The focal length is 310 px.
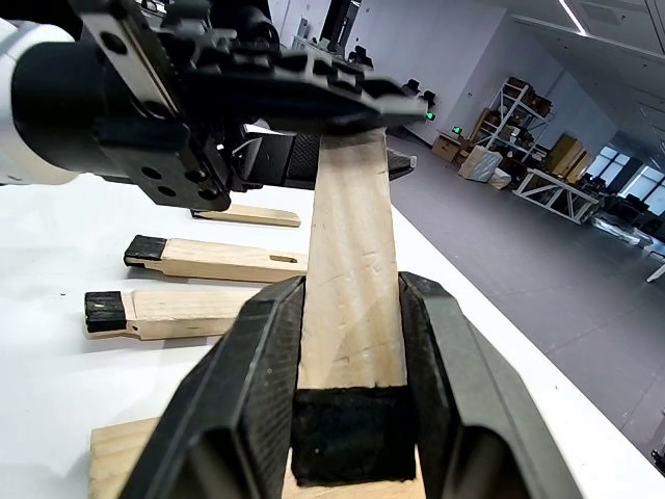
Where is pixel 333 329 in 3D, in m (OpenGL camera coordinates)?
(-0.002, -0.019, -0.092)

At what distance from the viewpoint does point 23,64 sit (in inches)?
4.46

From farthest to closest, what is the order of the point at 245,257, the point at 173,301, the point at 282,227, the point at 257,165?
the point at 282,227
the point at 245,257
the point at 173,301
the point at 257,165

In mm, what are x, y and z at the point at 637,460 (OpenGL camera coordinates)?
(320, -211, -331)

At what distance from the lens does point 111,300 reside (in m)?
0.222

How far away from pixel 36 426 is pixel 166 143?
0.179 m

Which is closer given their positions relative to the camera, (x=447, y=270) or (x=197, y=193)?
(x=197, y=193)

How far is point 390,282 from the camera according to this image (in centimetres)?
10.0

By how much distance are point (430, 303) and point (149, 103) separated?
0.114 meters

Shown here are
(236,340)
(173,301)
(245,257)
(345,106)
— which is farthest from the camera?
(245,257)

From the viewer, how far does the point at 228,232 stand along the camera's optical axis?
1.248 feet

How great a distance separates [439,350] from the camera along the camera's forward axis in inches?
2.51

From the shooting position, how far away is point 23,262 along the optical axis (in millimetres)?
246

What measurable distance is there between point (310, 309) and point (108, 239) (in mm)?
296

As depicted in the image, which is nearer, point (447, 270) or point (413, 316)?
point (413, 316)

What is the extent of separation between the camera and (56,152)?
0.413 ft

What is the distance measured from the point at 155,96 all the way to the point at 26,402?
0.192 metres

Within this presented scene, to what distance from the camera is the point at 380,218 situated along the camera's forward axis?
11.4cm

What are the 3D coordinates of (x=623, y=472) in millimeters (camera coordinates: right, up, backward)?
(285, -209, -310)

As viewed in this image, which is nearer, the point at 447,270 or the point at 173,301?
the point at 173,301

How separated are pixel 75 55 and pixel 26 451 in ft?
0.628

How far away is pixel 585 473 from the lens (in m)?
0.291
